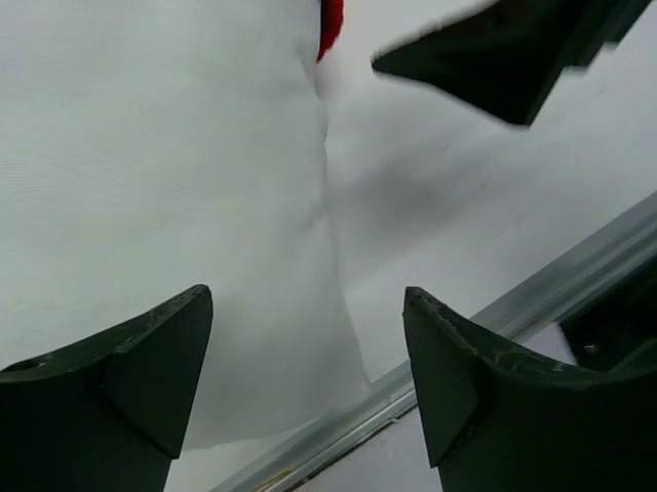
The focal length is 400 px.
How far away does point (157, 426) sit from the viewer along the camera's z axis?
10.3 centimetres

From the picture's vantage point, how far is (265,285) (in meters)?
0.199

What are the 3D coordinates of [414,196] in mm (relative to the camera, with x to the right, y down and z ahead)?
(89, -51, 383)

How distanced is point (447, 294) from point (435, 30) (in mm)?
268

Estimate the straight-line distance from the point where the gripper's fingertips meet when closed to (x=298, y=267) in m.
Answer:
0.063

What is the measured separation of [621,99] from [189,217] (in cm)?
50.3

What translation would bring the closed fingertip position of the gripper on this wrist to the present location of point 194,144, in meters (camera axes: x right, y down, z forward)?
(-0.050, -0.063, 0.027)

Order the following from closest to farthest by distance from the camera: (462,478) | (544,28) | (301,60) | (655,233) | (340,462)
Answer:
(462,478) < (544,28) < (301,60) < (340,462) < (655,233)

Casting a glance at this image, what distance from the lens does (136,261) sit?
0.544 feet

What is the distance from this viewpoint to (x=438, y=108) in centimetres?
39.3

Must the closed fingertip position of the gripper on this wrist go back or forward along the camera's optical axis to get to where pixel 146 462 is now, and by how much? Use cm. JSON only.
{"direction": "back", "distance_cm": 5.3}

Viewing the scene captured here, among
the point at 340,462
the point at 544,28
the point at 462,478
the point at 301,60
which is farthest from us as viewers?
the point at 340,462

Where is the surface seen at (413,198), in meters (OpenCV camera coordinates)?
(0.088, -0.049, 0.383)

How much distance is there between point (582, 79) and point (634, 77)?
73 mm

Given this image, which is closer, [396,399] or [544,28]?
[544,28]

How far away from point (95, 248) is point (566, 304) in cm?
43.0

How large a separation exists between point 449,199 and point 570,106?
0.184 m

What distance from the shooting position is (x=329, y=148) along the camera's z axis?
1.204ft

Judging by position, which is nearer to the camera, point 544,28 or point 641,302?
point 544,28

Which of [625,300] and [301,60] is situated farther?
[625,300]

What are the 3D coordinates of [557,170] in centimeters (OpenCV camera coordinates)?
(25.1, -8.4, 42.3)

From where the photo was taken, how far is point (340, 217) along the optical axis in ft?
1.201

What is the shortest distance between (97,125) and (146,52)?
3.7 cm

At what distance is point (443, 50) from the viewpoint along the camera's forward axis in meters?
0.166

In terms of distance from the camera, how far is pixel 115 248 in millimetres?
162

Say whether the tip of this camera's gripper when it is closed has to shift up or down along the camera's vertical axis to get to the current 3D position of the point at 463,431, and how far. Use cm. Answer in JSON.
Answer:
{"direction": "down", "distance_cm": 2.2}

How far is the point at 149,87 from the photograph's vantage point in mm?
166
